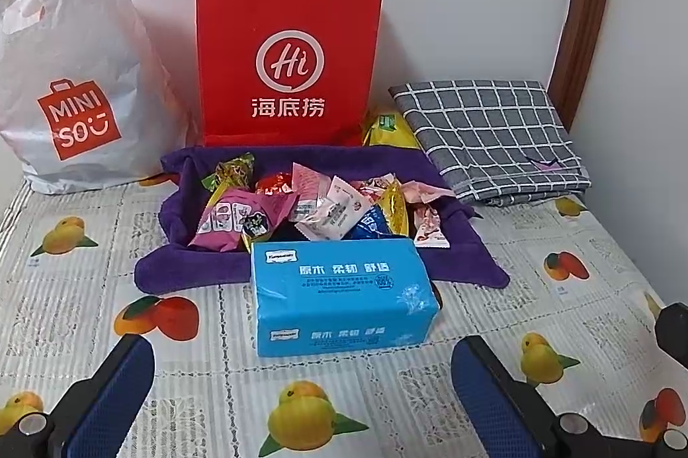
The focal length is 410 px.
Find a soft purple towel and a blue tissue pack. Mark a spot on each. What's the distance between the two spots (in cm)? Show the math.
Soft purple towel: pixel (178, 266), depth ≈ 37.4 cm
Blue tissue pack: pixel (322, 295), depth ≈ 32.3 cm
Difference across the image ≈ 13.5 cm
Depth difference = 37.4 - 32.3 = 5.1 cm
Total distance = √(difference across the image² + depth difference²) = √(13.5² + 5.1²) = 14.4 cm
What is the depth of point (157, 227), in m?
0.45
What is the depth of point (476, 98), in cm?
62.3
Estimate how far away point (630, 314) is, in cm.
38.8
